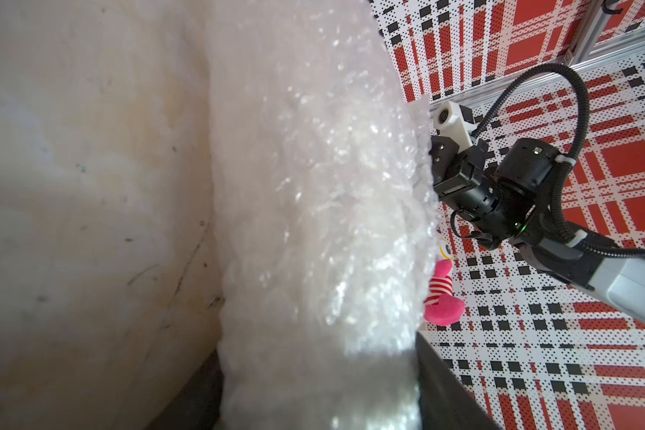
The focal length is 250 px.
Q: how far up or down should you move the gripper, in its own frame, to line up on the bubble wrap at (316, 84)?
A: Go 3.3 in up.
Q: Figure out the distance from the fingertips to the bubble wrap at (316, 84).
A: Distance is 3.4 in.
